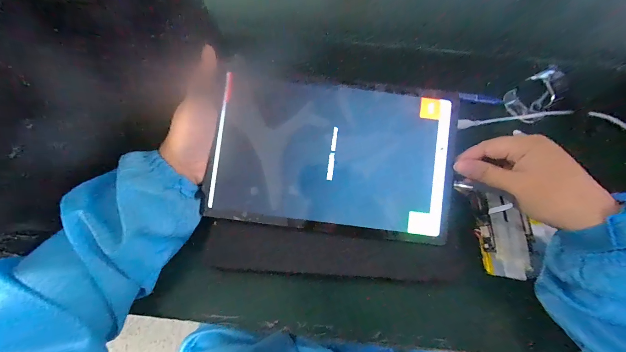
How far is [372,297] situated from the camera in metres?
0.25

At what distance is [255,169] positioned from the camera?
0.26 m

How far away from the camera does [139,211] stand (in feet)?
0.68

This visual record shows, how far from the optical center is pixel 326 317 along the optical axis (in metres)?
0.25

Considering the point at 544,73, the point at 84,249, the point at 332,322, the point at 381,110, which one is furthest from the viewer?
the point at 544,73

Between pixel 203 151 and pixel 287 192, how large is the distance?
0.09 metres

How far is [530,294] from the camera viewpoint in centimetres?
25.0

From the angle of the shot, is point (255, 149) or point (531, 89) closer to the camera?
point (255, 149)

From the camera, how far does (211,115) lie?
0.820 ft

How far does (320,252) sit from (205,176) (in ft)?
0.44

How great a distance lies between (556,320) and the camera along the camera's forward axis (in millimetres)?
233

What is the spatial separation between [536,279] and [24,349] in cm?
41.3

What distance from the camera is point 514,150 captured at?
0.23 metres

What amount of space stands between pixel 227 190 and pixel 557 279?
30.7 cm

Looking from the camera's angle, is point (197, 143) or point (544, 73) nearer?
point (197, 143)

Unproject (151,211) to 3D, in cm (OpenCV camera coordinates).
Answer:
(-12.9, 2.9, 21.3)

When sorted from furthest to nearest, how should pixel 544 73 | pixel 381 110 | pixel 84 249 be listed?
1. pixel 544 73
2. pixel 381 110
3. pixel 84 249

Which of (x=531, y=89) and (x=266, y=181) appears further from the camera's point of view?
(x=531, y=89)

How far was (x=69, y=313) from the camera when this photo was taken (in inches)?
7.66

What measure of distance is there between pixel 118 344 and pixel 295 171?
3.376ft

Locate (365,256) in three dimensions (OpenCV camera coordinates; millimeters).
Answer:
(52, 79, 261)

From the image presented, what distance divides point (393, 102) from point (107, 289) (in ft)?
0.99

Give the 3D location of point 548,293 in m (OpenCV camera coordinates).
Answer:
(0.210, 0.104, 0.237)
